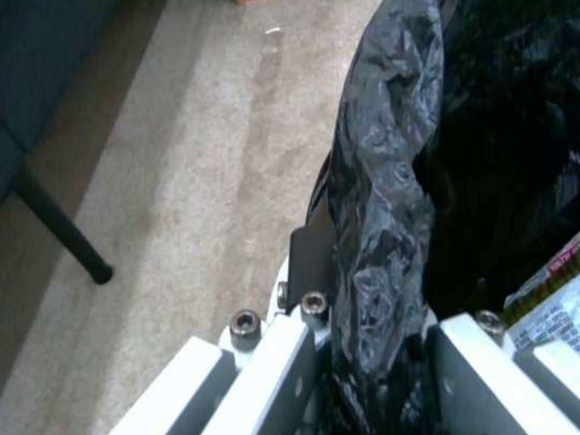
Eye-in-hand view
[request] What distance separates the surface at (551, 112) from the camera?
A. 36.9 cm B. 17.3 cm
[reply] B.
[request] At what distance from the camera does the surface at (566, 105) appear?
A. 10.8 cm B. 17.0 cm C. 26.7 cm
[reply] B.
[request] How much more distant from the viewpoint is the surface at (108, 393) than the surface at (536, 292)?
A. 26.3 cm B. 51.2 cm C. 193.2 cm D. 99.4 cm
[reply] A.
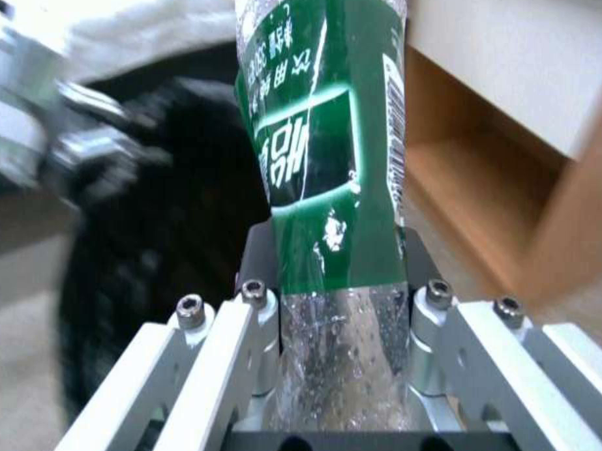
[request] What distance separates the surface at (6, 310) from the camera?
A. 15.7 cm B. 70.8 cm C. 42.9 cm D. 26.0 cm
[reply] B.
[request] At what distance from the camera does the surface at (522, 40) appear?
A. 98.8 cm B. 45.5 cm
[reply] B.
